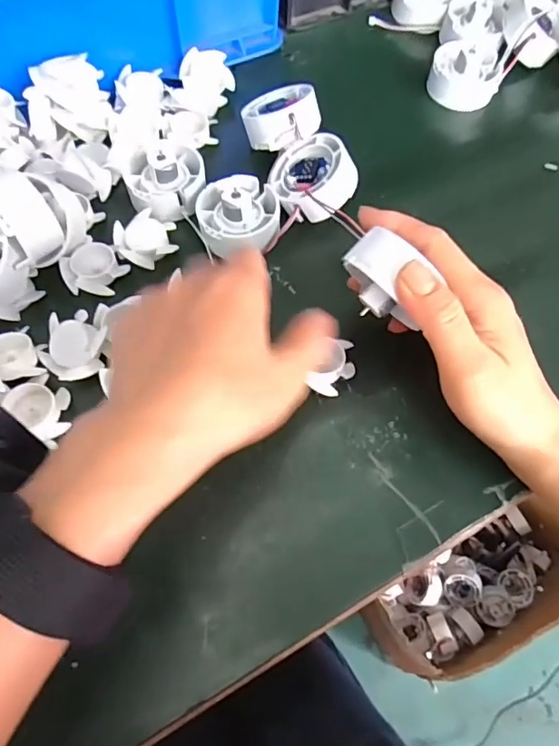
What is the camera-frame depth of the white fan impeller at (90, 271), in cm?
32.3
